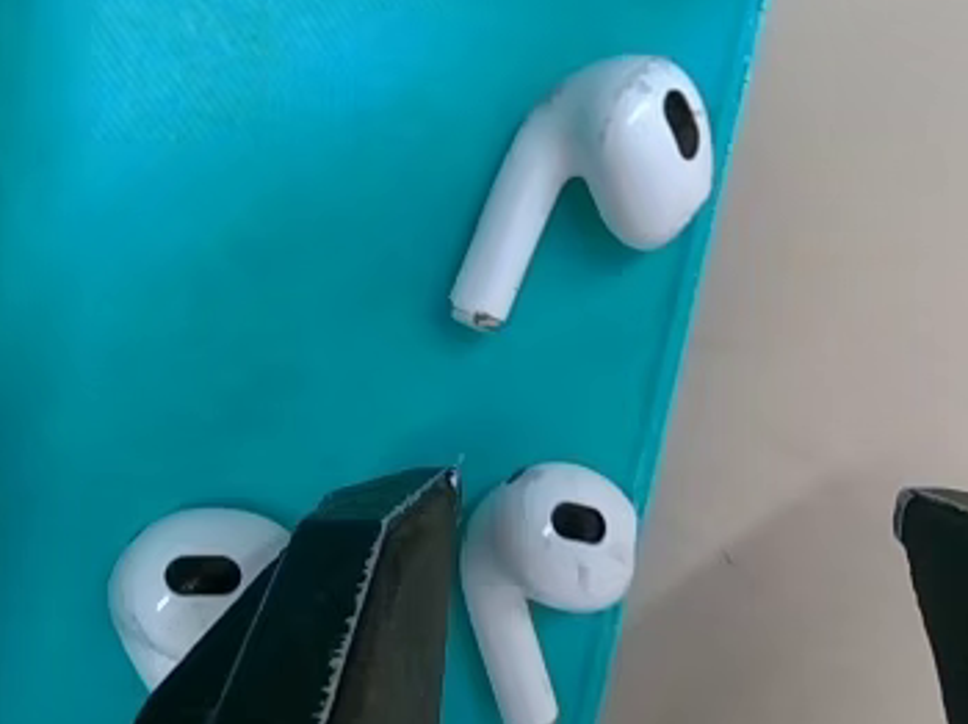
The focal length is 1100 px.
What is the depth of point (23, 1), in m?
0.098
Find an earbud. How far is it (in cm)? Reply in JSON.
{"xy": [551, 537], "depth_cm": 10.8}
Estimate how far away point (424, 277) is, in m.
0.113
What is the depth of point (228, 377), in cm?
11.0
